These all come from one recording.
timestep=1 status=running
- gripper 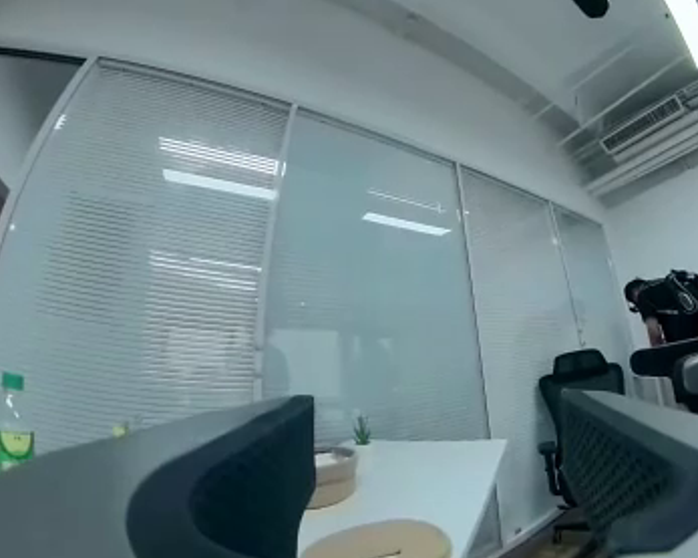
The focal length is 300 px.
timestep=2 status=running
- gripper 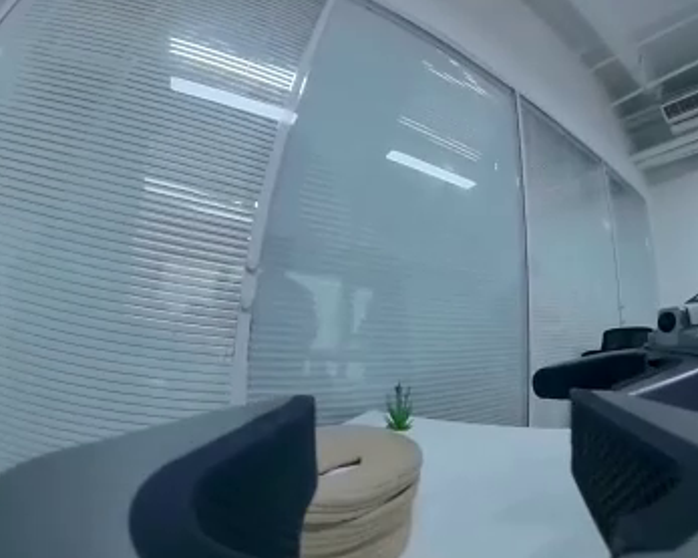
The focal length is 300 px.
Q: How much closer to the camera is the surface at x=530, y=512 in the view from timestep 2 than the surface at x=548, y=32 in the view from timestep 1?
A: 126 cm
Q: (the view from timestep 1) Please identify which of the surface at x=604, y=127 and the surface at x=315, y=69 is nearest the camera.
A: The surface at x=315, y=69
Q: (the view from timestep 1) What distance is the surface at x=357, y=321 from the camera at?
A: ~132 cm
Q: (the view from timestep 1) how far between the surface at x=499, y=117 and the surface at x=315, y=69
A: ~164 cm
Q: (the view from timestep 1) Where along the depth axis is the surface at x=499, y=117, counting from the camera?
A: ~219 cm
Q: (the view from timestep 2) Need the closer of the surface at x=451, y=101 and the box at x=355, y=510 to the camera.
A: The box at x=355, y=510
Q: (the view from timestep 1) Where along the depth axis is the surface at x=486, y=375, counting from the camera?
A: ~146 cm
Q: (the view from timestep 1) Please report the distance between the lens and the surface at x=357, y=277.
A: ~138 cm
